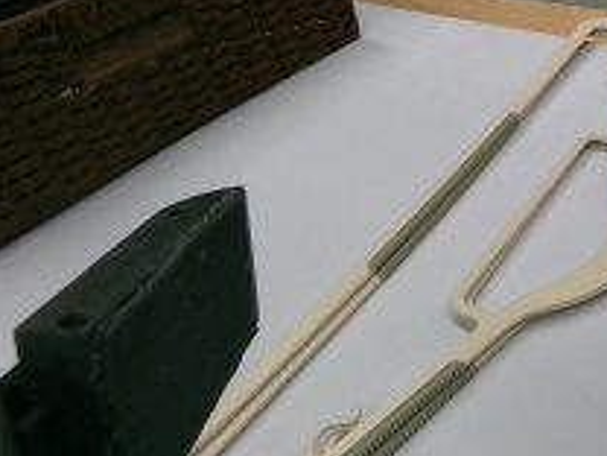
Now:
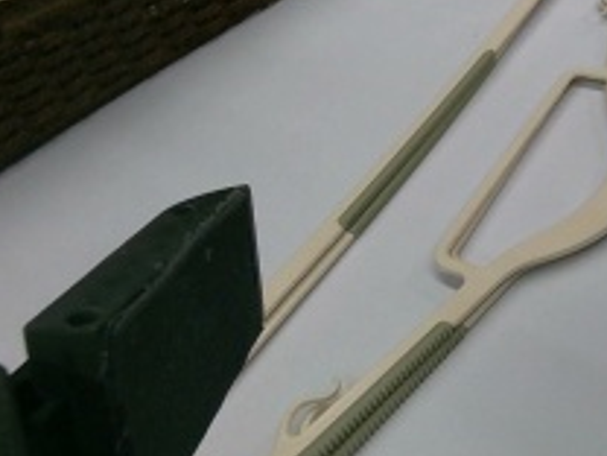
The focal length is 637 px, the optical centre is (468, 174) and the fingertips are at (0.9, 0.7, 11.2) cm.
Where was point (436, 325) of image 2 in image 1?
[449, 363]
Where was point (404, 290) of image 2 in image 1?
[422, 331]
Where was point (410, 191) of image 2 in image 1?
[433, 240]
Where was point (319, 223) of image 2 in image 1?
[350, 267]
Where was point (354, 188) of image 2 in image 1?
[383, 236]
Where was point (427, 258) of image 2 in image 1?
[445, 303]
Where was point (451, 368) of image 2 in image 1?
[462, 403]
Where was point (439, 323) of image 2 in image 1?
[452, 361]
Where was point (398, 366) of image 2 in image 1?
[413, 399]
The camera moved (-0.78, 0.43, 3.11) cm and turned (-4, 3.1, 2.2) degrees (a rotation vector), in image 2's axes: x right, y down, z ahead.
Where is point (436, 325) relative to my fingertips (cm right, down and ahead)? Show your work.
Match in image 1: (449, 363)
Lens distortion: small
Without the rotation = (449, 363) rotated by (4, -3.1, -2.2) degrees = (421, 317)
Disparity in x = 421 - 436 = -15 px
Pixels from centre = 421 - 468 = -47 px
Depth = (focal length * move right - pixels from centre * move ahead) / disparity = (637 * (-0.78) - (-47) * 3.11) / (-15) = (-496.86 - (-146.17)) / (-15) = -350.69 / (-15) = 23.4 cm
Right of the camera = (x - centre x) * depth / focal length = (436 - 468) * 23.4 / 637 = -1.2 cm
Down from the camera = (y - centre y) * depth / focal length = (325 - 174) * 23.4 / 637 = 5.5 cm
Offset = (right, down, depth) - fingertips = (-1.2, 5.5, 23.4) - (0.9, 0.7, 11.2) = (-2.1, 4.8, 12.2) cm
Between the fingers? no
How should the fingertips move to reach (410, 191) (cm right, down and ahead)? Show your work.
Match in image 1: (433, 240)
Lens distortion: small, but the point shifts too little to triangulate reliably
Estimated depth: about 31.1 cm
Right of the camera = (x - centre x) * depth / focal length = (410 - 468) * 31.1 / 637 = -2.8 cm
Down from the camera = (y - centre y) * depth / focal length = (191 - 174) * 31.1 / 637 = 0.8 cm
Offset = (right, down, depth) - fingertips = (-2.8, 0.8, 31.1) - (0.9, 0.7, 11.2) = (-3.7, 0.1, 19.9) cm
Between the fingers? no
